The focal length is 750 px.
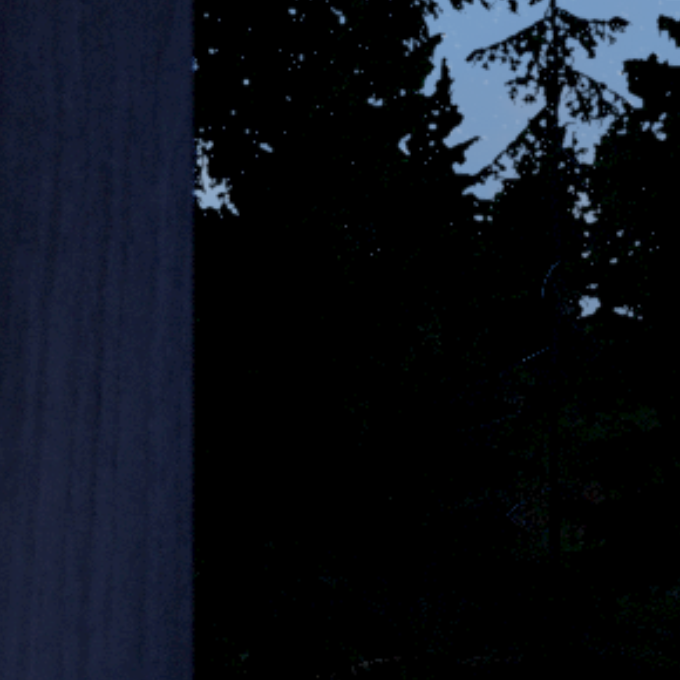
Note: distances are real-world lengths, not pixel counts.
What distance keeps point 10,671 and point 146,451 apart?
0.37ft

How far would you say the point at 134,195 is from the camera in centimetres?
36

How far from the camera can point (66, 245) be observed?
0.35 meters

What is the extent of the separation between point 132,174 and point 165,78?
0.05 metres

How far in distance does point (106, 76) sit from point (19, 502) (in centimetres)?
19

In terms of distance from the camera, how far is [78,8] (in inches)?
14.5

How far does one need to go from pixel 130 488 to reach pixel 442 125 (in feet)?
135

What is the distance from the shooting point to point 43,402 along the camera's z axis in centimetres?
34

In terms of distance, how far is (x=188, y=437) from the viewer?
0.34 meters

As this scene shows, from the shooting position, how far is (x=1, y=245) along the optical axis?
346mm

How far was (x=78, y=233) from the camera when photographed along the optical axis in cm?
35

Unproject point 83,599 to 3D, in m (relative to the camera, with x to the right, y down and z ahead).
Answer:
(-0.11, 0.12, 0.32)

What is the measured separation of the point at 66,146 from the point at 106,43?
5 cm

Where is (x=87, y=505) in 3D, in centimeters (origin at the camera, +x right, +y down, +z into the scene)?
(-11, 8, 33)

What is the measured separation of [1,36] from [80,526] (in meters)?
0.22

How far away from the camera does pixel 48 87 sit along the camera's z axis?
1.18 feet

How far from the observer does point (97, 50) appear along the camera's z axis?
14.4 inches

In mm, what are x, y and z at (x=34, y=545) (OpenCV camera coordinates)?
(-134, 92, 325)
